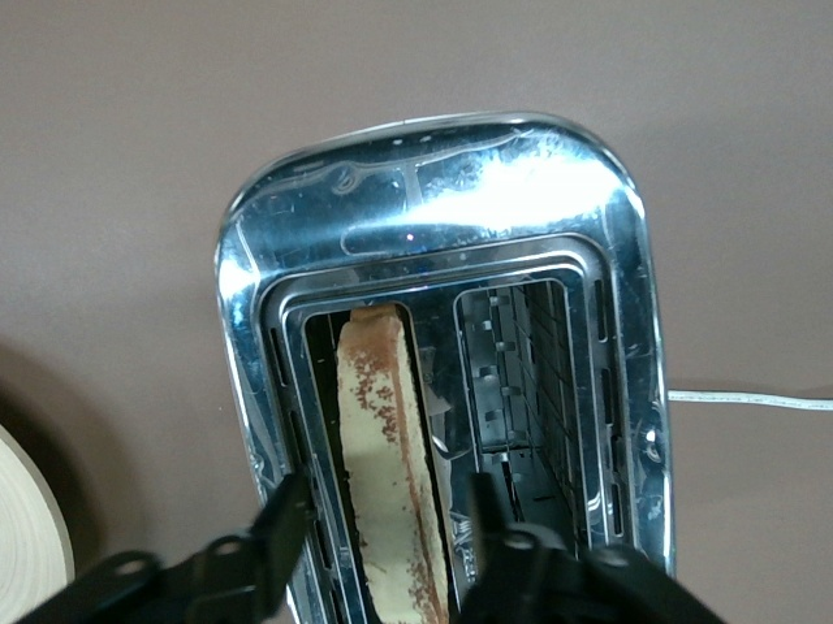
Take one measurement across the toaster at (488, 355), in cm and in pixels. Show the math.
Actual size ≈ 15.0 cm
Endpoints: (235, 397), (659, 327)
Size in the image = √((659 − 235)² + (397 − 327)²) = 430 px
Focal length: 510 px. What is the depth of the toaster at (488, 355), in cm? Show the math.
Distance from the camera = focal length × actual size / size in the image = 510 × 15.0 / 430 = 17.8 cm
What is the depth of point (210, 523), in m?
0.397
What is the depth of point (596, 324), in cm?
17.1
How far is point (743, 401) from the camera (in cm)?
36.1
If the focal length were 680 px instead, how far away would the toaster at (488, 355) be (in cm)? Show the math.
Distance from the camera = focal length × actual size / size in the image = 680 × 15.0 / 430 = 23.7 cm
